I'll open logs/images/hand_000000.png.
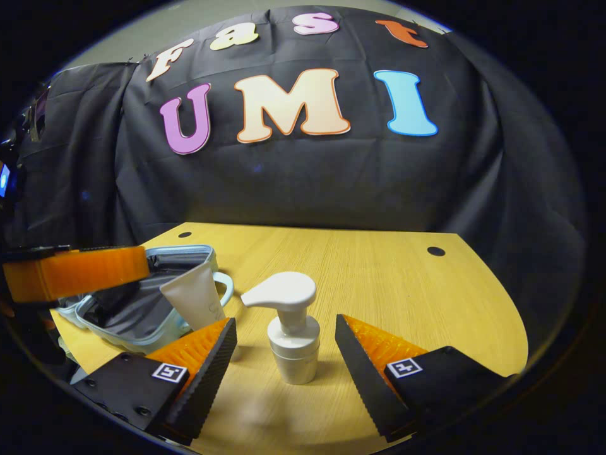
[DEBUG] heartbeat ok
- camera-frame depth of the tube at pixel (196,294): 178 mm
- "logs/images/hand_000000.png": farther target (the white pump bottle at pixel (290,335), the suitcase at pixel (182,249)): the suitcase
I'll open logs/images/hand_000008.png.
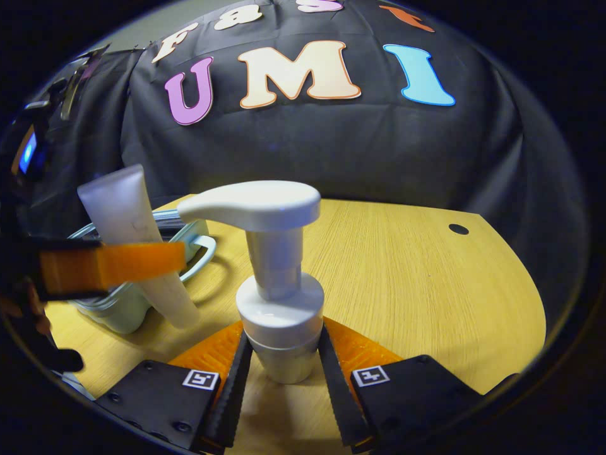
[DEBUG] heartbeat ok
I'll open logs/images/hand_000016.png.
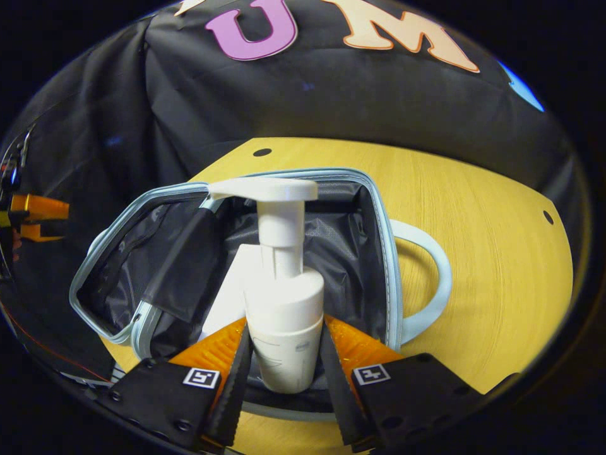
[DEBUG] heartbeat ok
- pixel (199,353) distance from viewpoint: 76 mm
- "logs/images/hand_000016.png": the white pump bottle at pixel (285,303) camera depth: 89 mm
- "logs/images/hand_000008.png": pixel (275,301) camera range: 90 mm
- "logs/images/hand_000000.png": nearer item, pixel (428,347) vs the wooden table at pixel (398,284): pixel (428,347)
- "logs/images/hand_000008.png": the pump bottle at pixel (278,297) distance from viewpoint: 89 mm
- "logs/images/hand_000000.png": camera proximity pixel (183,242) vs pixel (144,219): pixel (183,242)
